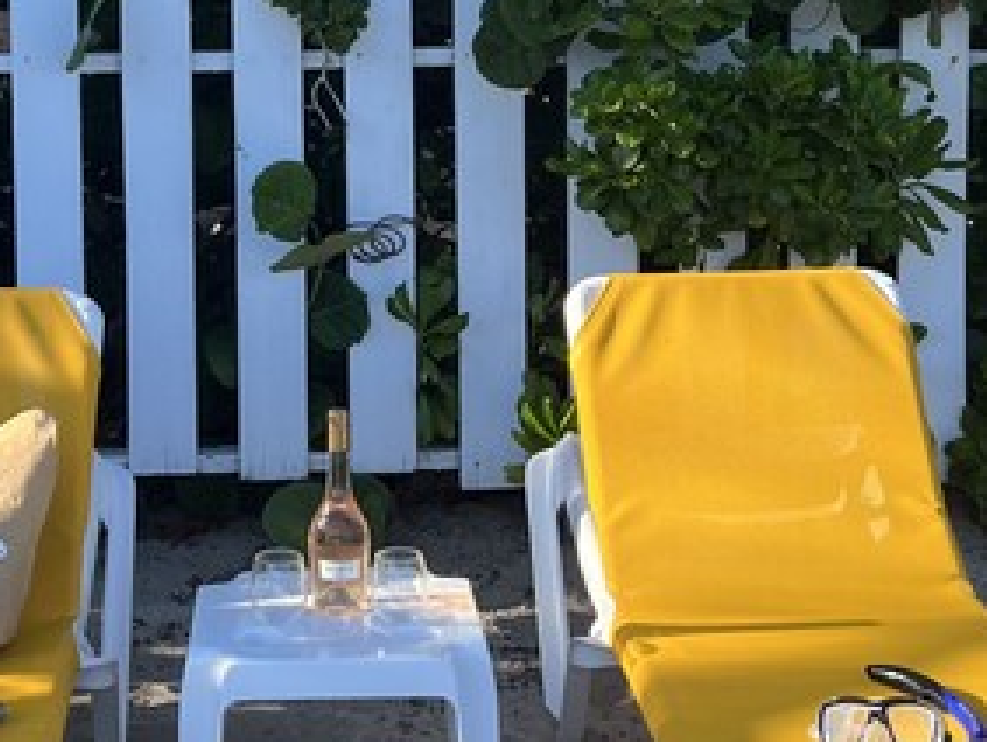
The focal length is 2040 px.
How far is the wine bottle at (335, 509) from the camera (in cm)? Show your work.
Edge pixels: (339, 408), (339, 612)
True size ≈ 33.4 cm
Size in pixels = 612 - 408 = 204 px
Depth = focal length · true size / size in pixels = 2040 · 33.4 / 204 = 334.0 cm
